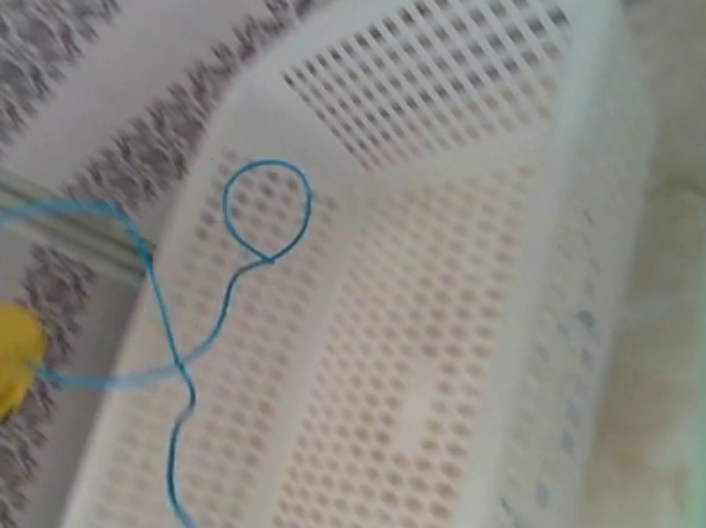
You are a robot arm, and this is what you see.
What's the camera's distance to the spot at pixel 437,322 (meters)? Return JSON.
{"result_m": 0.364}
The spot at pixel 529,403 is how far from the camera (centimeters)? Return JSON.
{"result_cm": 19.5}
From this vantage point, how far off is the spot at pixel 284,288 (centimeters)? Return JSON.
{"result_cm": 43.0}
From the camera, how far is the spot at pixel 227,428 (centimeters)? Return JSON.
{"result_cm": 39.8}
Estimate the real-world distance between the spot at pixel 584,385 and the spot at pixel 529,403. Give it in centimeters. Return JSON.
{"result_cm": 7.7}
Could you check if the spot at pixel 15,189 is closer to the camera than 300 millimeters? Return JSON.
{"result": false}
